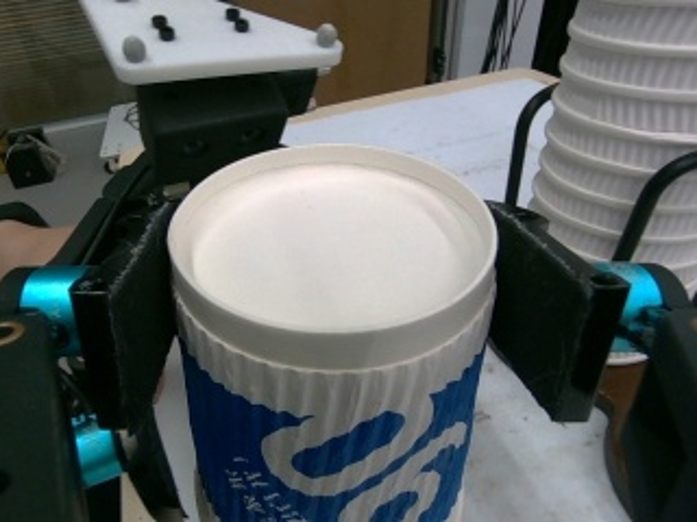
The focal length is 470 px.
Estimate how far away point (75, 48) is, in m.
2.235
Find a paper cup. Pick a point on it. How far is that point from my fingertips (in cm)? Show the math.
Where the fingertips would meet: pixel (326, 296), depth ≈ 11.2 cm
Paper cup: pixel (334, 238), depth ≈ 9.4 cm
Forward = object depth − fingertip depth = 9.4 − 11.2 = -1.8 cm
Right of the fingertips ≈ 0.0 cm
Down from the fingertips ≈ -1.3 cm
Distance = √(forward² + right² + down²) = √((-1.8)² + 0.0² + (-1.3)²) = 2.2 cm
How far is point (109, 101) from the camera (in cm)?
242.1
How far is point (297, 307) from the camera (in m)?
0.079
